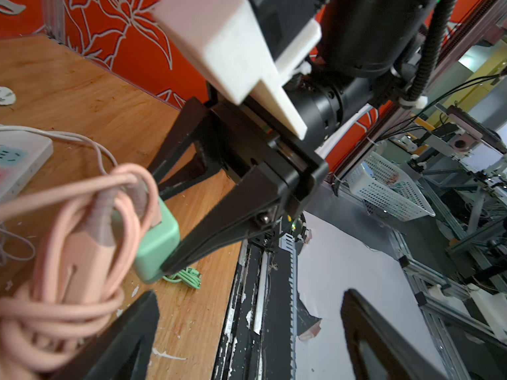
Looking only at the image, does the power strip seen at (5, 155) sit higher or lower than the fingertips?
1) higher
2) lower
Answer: 1
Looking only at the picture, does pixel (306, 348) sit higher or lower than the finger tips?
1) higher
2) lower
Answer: 2
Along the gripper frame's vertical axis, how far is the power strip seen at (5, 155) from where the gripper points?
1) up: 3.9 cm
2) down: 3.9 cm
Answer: 2
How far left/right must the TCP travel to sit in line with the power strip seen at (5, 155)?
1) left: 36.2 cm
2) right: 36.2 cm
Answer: 1
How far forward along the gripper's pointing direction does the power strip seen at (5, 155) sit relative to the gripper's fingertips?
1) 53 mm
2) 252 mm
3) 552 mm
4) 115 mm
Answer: 2
